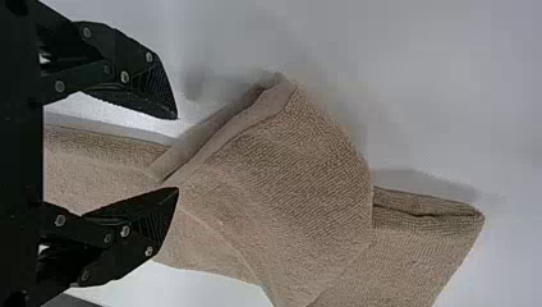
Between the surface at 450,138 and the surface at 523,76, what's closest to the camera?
the surface at 523,76
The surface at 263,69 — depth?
about 7.1 in
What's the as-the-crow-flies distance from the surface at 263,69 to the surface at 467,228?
about 7.0 in
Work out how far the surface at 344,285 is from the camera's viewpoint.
about 10.1 in
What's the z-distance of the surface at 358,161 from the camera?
about 7.1 in
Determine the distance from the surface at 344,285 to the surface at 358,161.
about 5.6 in
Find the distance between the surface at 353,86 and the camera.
about 6.9 in
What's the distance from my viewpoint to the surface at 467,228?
about 7.6 in
